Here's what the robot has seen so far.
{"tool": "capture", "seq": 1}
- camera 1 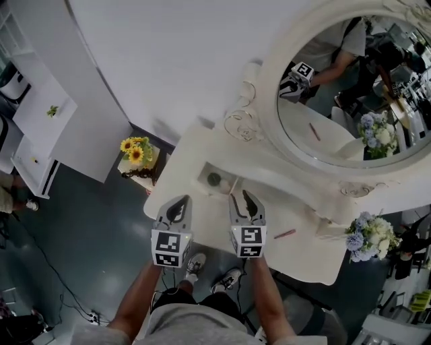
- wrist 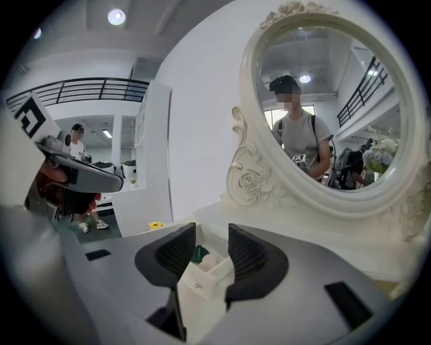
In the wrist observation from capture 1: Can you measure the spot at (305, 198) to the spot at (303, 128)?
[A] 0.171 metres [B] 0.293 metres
A
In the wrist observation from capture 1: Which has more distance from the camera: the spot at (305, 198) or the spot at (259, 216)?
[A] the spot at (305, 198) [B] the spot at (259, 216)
B
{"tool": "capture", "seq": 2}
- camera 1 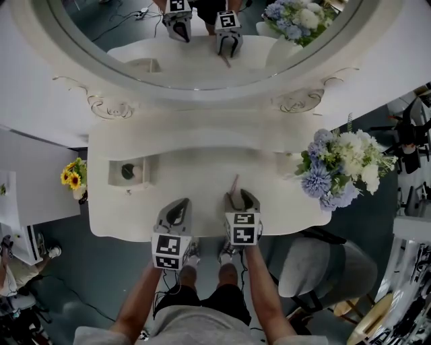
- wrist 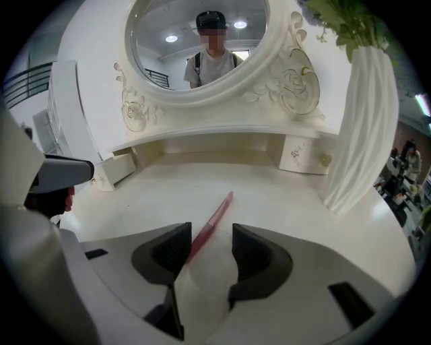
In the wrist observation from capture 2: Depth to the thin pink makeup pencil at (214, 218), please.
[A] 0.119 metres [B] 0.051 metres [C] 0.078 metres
A
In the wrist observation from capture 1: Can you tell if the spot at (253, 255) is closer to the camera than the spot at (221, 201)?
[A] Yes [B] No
A
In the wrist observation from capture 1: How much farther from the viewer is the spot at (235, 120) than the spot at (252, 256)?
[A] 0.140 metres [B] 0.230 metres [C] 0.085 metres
B
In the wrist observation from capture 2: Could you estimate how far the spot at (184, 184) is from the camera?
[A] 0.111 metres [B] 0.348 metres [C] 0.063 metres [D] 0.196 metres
D
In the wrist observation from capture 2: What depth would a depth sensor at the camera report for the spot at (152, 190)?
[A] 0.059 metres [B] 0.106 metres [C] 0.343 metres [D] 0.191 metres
D
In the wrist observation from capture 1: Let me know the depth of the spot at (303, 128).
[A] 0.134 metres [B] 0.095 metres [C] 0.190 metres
C
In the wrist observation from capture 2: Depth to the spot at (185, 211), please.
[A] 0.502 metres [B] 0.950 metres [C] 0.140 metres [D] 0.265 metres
C
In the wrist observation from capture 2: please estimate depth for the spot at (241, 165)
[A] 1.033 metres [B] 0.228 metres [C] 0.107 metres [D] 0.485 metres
B
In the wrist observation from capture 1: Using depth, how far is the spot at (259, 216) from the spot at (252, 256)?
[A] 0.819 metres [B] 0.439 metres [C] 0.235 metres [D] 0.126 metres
C
